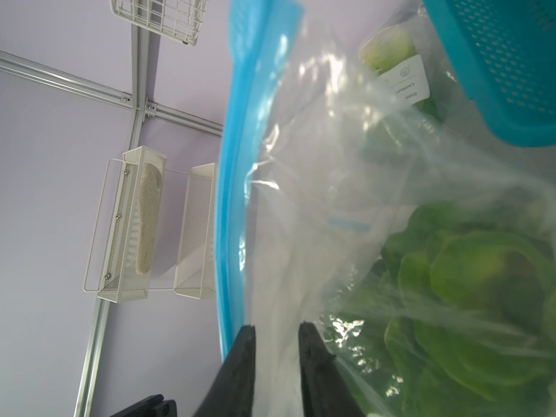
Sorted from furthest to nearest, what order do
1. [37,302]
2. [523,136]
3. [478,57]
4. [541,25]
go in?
[37,302] → [541,25] → [478,57] → [523,136]

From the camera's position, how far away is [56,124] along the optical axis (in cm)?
58.5

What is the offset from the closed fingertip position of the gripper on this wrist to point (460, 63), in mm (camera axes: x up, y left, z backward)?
(171, -165, -114)

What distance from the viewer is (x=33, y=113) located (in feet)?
1.852

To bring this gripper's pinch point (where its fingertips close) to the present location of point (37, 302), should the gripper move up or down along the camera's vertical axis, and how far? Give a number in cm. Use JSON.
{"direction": "down", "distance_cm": 15.2}

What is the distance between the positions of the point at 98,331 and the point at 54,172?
382 millimetres

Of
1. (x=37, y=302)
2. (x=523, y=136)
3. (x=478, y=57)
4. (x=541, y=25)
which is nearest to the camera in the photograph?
(x=523, y=136)

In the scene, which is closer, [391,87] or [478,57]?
[478,57]

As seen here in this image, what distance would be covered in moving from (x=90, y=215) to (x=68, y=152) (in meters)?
0.159

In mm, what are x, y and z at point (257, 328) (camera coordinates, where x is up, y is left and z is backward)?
(-101, 18, -212)

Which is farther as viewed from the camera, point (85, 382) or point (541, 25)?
point (85, 382)

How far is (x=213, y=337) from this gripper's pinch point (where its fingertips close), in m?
0.727

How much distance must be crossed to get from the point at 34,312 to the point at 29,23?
0.574 m

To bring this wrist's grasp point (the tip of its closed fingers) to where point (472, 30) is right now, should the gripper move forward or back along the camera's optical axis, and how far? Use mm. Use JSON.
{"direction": "forward", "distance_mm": 124}

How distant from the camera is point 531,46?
0.806 ft

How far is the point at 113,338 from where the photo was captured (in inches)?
23.43

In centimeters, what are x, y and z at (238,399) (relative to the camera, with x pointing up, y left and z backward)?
(-4.7, 1.0, -6.3)

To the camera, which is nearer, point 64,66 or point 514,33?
point 514,33

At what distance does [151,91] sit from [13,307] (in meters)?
0.573

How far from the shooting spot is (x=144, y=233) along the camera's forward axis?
53.4 cm

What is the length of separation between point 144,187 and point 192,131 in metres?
0.294

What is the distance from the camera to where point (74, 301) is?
0.561 metres

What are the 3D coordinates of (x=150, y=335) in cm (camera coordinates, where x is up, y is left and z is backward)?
(-32.1, 34.7, -63.7)

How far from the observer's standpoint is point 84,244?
585 millimetres

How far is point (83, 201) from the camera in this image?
23.39 inches

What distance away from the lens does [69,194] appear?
0.581 m

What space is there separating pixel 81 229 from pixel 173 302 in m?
0.295
